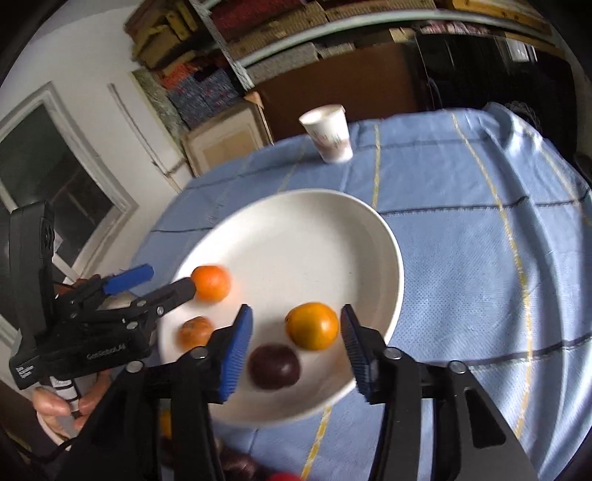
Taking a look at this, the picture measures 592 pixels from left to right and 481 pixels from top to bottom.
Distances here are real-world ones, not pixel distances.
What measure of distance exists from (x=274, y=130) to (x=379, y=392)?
1.321 meters

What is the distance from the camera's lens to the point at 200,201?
489 mm

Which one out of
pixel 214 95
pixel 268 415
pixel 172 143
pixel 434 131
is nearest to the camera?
pixel 268 415

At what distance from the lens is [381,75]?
76.7 cm

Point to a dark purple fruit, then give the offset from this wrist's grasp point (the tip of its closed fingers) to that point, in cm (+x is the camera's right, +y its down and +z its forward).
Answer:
[274, 366], offset (-1.7, 3.9, 0.9)

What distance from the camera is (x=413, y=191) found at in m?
0.245

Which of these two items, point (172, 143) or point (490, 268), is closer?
point (490, 268)

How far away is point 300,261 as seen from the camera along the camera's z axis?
241mm

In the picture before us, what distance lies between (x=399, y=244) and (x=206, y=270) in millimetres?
199

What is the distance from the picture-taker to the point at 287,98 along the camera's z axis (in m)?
1.001

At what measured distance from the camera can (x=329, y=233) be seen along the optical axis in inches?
9.58

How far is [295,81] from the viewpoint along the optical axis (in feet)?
3.009

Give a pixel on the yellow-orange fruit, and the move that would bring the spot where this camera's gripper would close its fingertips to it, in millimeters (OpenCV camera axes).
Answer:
(313, 326), offset (10, 14, 23)

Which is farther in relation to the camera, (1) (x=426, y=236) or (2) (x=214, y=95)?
(2) (x=214, y=95)

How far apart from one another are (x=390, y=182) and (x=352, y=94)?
92.5 centimetres

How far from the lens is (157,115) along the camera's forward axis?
44.44 inches

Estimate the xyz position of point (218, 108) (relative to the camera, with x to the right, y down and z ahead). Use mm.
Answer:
(-517, -935, 1203)

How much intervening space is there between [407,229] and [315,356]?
153 millimetres

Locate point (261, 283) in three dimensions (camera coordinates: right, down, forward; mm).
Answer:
(-40, 34, 245)
